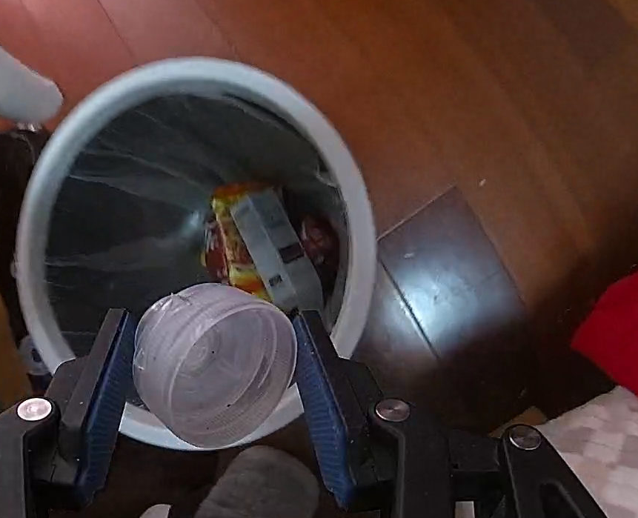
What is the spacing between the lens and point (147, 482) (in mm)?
444

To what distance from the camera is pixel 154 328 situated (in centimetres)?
12.6

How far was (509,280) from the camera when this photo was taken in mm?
494

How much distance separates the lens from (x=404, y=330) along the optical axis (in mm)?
509

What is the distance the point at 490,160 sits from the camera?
19.31 inches

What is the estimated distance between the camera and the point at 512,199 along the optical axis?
0.490 meters

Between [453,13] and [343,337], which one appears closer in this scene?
[343,337]

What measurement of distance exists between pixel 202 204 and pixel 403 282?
0.777 feet

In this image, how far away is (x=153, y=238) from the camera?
16.75 inches

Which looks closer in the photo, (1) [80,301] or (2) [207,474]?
(1) [80,301]

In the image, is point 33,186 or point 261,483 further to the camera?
point 261,483

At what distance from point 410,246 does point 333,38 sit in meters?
0.259

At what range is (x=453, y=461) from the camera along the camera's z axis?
0.077 meters

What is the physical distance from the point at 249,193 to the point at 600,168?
1.373ft

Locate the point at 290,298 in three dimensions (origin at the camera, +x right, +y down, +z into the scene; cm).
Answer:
(-2.6, 3.6, 41.6)

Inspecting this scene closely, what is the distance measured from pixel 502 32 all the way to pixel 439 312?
1.109 feet

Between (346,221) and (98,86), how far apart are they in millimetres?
474

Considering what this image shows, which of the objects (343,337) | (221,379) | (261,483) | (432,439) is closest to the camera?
(432,439)

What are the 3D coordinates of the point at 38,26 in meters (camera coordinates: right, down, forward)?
(-0.429, -0.368, 0.554)

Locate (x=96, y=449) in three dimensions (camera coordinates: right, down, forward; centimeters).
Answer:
(-3.8, 3.6, 7.1)

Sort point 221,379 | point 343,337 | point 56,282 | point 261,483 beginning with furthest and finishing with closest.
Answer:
point 261,483
point 56,282
point 343,337
point 221,379

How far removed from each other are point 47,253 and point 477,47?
503mm

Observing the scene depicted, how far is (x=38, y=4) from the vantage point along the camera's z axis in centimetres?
55.3
